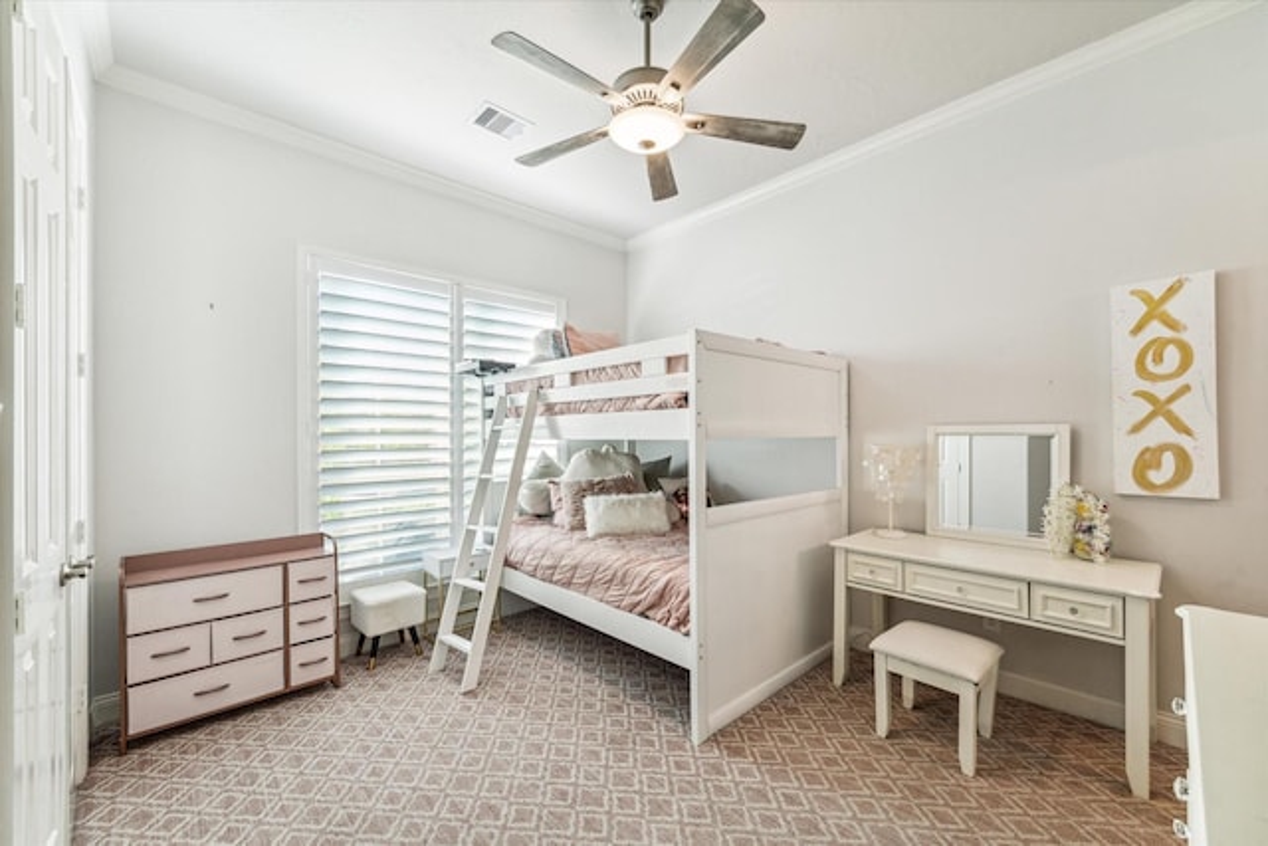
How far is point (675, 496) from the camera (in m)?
3.877
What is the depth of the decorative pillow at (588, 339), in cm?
345.7
